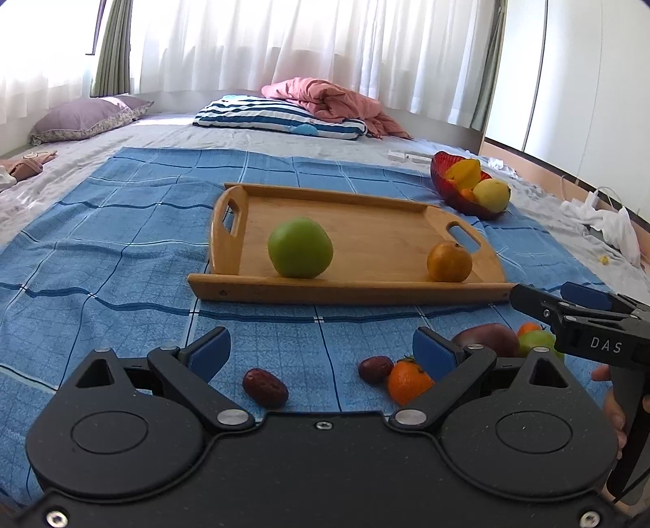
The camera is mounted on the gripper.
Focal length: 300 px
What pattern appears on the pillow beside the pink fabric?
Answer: Dark blue and white stripes.
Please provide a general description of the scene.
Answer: The scene shows a bed partly covered by a blue cloth, upon which rest a wooden tray, a red bowl and assorted fruit. Pillows and a pink fabric lie toward the back, in front of windows with sheer white curtains. Black gripper equipment occupies the foreground.
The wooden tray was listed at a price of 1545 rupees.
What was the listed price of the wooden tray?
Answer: The wooden tray was listed at 1545 rupees.
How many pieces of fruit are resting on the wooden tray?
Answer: There are two pieces of fruit on the wooden tray.
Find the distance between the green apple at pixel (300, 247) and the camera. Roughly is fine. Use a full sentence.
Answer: The green apple at pixel (300, 247) appears at a camera distance of 266 mm.
